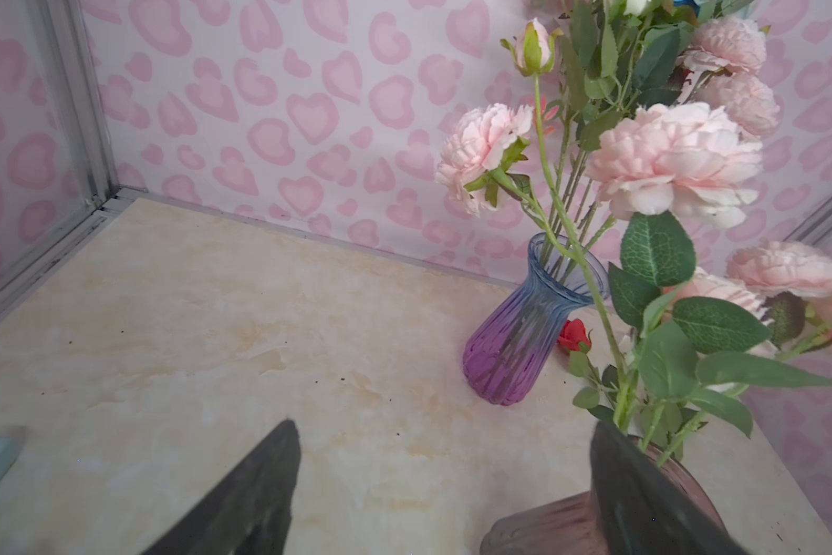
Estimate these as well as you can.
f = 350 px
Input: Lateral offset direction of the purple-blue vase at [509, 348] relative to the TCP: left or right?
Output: right
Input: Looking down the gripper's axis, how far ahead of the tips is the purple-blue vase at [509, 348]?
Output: around 0.285 m
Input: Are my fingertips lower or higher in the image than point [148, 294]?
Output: lower
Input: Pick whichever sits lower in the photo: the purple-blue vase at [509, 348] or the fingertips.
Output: the fingertips
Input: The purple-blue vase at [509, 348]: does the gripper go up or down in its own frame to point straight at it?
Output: down
